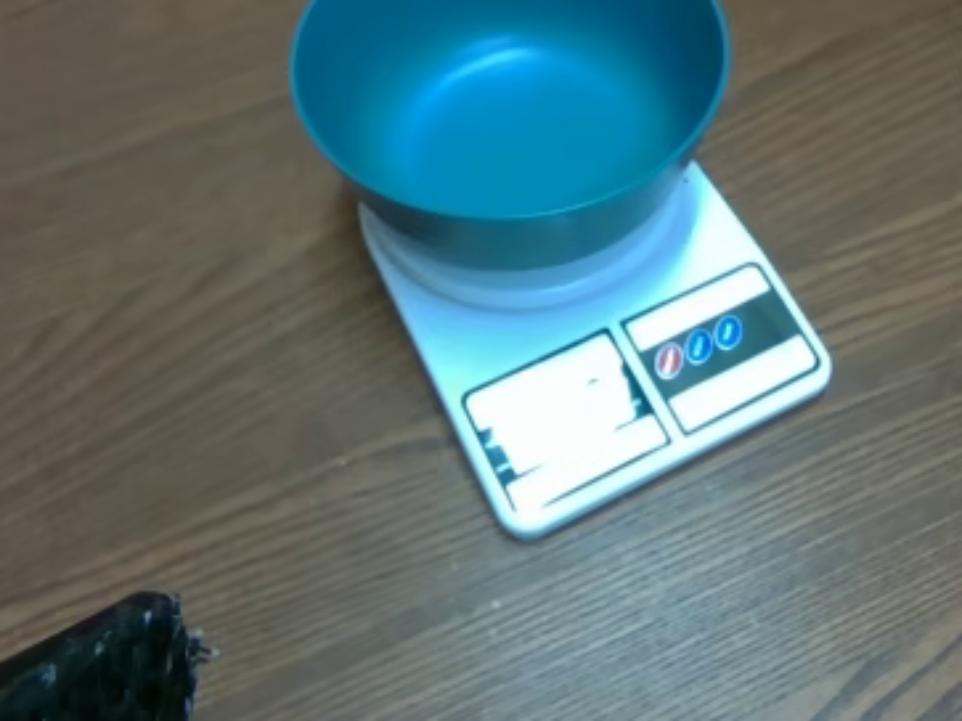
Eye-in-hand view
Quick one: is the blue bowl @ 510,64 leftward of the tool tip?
yes
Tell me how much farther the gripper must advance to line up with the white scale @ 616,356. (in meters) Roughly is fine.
0.25
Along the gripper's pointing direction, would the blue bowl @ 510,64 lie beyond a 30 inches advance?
no
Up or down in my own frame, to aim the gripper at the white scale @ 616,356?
down
